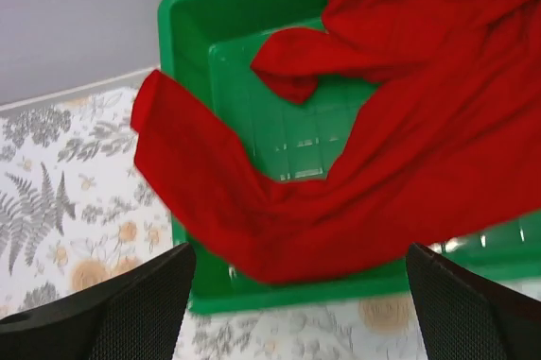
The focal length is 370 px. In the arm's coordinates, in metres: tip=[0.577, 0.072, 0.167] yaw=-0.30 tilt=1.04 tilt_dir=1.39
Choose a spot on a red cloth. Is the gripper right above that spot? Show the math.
Red cloth: at (479, 132)
Where the gripper would land: (335, 256)
Gap right in the picture ≈ 0.104 m
Gap up in the picture ≈ 0.087 m
Picture right, in the arm's axes = (cos(yaw), sin(yaw)) = (cos(-0.30), sin(-0.30)) = (0.955, -0.296)
Picture up, in the arm's axes = (-sin(yaw), cos(yaw)) = (0.296, 0.955)
Move = gap right × picture right + gap up × picture up = 0.104 × (0.955, -0.296) + 0.087 × (0.296, 0.955) = (0.125, 0.052) m
Target = tip + move = (0.577, 0.072) + (0.125, 0.052) = (0.702, 0.124) m
Distance to move = √(0.125² + 0.052²) = 0.135 m
Lined up (within 0.02 m)? 0.135 ≥ 0.02, so no
